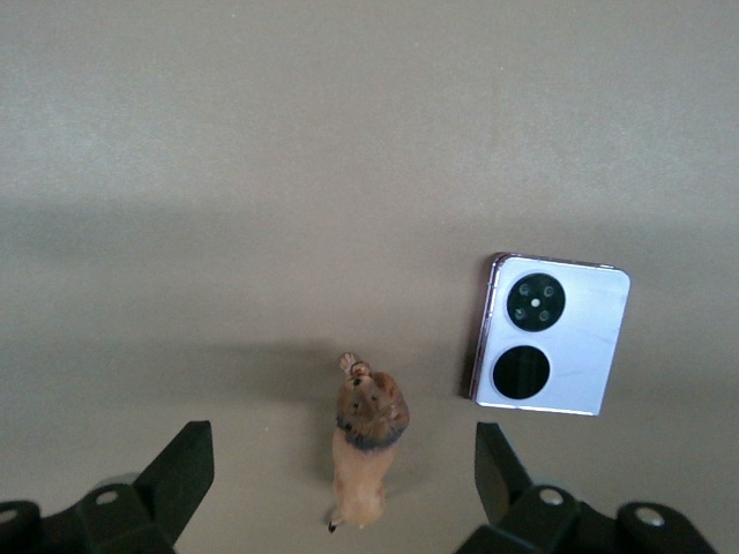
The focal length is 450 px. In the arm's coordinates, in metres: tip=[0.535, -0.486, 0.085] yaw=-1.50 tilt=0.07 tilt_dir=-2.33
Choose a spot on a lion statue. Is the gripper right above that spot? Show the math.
Lion statue: pixel (367, 444)
Where the gripper would land: (345, 422)
Gap right in the image: about 0.009 m
Gap up in the image: about -0.007 m
Image right, in the arm's axes = (cos(yaw), sin(yaw)) = (cos(-1.50), sin(-1.50)) = (0.071, -0.997)
Image up, in the arm's axes = (-sin(yaw), cos(yaw)) = (0.997, 0.071)
Move = gap right * image right + gap up * image up = 0.009 * (0.071, -0.997) + (-0.007) * (0.997, 0.071) = (-0.006, -0.009) m
Goal = tip + move = (0.535, -0.486) + (-0.006, -0.009) = (0.529, -0.495) m
Distance to move = sqrt((-0.006)^2 + (-0.009)^2) = 0.011 m
Lined up (within 0.02 m)? 0.011 < 0.02, so yes
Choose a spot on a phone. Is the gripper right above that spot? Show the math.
Phone: pixel (552, 336)
Where the gripper would land: (345, 422)
Gap right in the image: about 0.111 m
Gap up in the image: about 0.020 m
Image right, in the arm's axes = (cos(yaw), sin(yaw)) = (cos(-1.50), sin(-1.50)) = (0.071, -0.997)
Image up, in the arm's axes = (-sin(yaw), cos(yaw)) = (0.997, 0.071)
Move = gap right * image right + gap up * image up = 0.111 * (0.071, -0.997) + 0.020 * (0.997, 0.071) = (0.028, -0.109) m
Goal = tip + move = (0.535, -0.486) + (0.028, -0.109) = (0.563, -0.595) m
Distance to move = sqrt(0.028^2 + (-0.109)^2) = 0.113 m
Lined up (within 0.02 m)? 0.113 >= 0.02, so no
